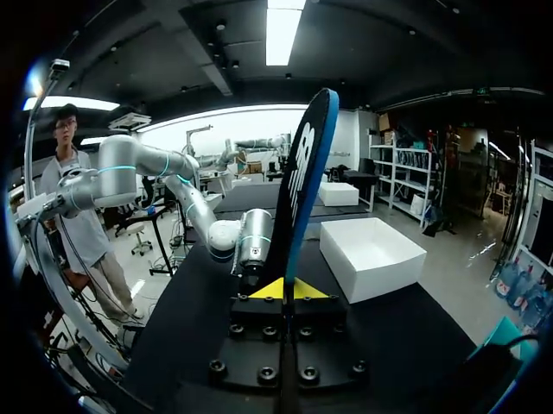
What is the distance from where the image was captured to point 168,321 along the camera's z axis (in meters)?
0.407

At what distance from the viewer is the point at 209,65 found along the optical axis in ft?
7.078

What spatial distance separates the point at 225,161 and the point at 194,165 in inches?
34.89

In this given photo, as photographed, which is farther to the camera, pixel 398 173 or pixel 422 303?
pixel 398 173

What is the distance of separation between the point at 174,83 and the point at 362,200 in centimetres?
550.2

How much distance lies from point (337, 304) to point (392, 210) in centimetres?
427.4

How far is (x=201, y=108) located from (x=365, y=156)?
4718 millimetres

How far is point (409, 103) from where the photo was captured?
3.020 m

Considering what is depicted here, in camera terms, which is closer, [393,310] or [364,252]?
[393,310]

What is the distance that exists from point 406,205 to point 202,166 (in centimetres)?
391.0

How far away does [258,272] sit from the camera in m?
0.460

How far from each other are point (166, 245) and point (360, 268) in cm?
281.4

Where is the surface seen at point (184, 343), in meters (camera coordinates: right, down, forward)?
(-0.294, 0.368, 0.343)

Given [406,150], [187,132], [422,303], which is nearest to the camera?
[422,303]

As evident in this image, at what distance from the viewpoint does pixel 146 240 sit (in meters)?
2.481

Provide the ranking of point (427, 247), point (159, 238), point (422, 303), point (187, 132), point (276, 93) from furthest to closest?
point (276, 93) → point (427, 247) → point (187, 132) → point (159, 238) → point (422, 303)

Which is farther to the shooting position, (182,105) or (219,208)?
(182,105)

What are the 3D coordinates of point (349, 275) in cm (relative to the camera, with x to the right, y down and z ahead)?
(18.3, 19.4, 51.2)

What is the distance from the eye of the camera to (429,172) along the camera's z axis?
8.015 feet

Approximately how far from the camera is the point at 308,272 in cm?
68.6

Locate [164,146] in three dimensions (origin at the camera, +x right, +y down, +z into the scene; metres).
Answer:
(-3.606, -1.912, 4.083)

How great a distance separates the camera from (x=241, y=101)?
3995 mm

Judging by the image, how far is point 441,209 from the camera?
8.030 feet
